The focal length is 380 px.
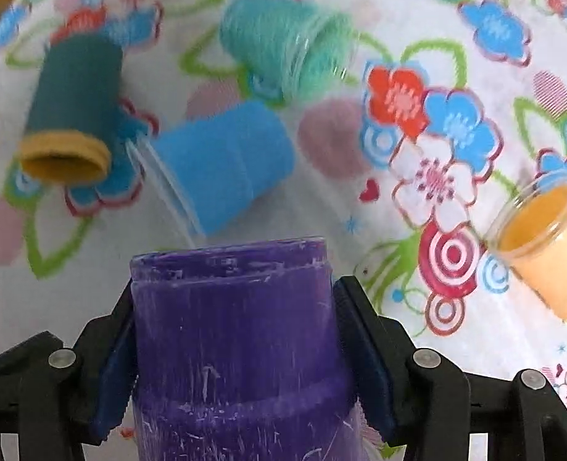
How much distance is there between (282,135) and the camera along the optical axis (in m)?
0.21

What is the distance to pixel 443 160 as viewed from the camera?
26.0 centimetres

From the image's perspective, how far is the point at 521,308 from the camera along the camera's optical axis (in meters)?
0.23

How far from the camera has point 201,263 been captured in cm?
7.7

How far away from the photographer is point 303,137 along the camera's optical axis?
0.26 m

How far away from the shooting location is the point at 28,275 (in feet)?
0.77

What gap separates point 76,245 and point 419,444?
253 millimetres

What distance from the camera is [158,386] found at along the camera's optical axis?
75 mm

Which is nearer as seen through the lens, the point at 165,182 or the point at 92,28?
the point at 165,182

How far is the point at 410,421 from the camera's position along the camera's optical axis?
6.6 centimetres

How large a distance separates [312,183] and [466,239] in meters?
0.12

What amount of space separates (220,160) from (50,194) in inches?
6.11

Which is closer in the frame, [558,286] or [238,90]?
[558,286]

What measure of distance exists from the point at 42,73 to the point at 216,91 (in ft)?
0.45

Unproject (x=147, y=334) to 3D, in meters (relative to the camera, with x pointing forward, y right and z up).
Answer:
(0.079, -0.030, -0.024)

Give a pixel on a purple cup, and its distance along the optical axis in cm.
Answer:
(240,383), 7.1 cm

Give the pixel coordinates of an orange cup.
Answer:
(555, 247)

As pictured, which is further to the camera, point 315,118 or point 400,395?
point 315,118

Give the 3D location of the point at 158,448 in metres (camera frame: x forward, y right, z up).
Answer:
(0.070, -0.026, -0.049)
